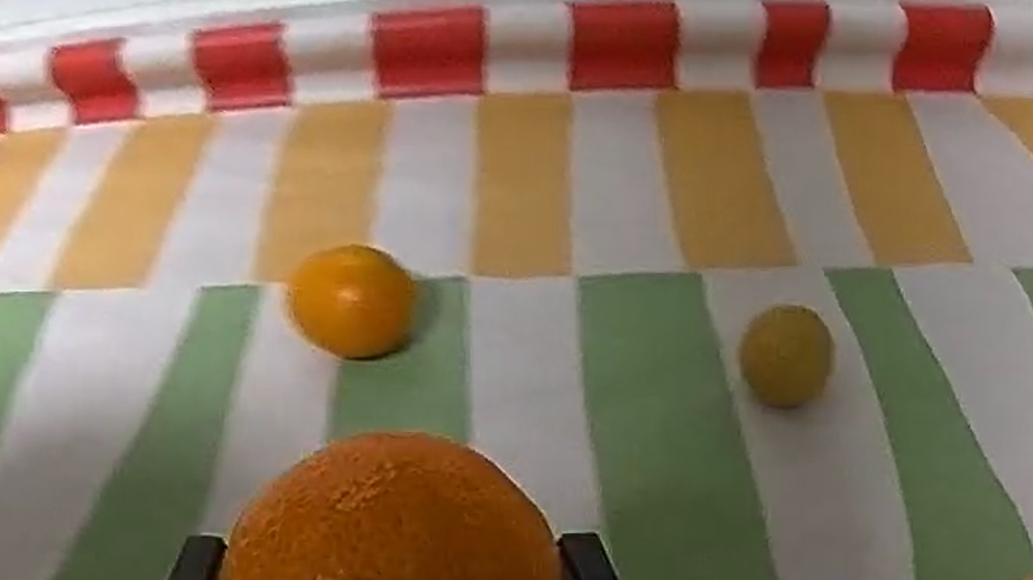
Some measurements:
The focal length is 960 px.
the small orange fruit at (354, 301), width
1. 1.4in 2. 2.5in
1.

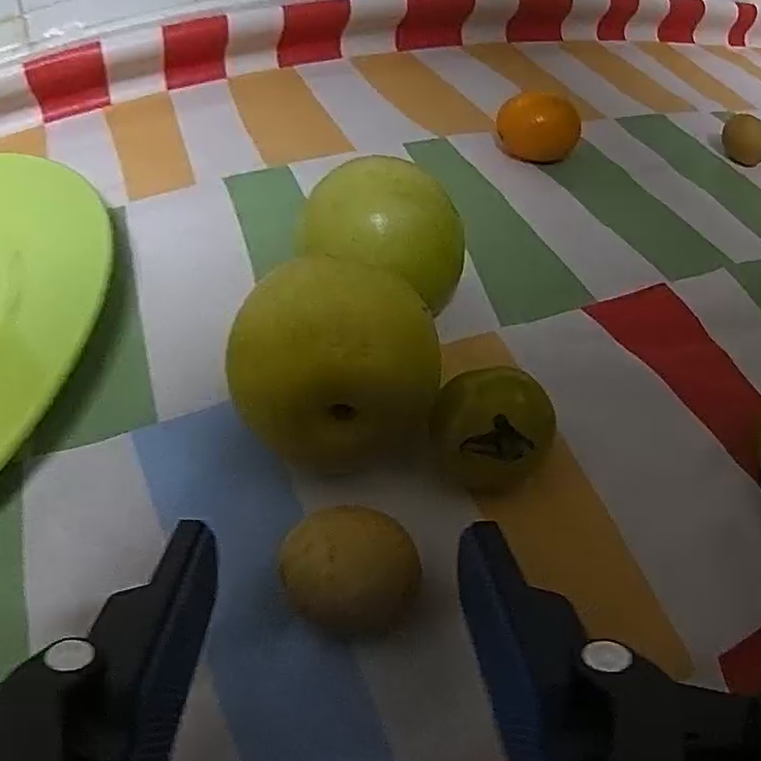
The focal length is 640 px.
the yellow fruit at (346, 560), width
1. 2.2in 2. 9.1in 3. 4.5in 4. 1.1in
4.

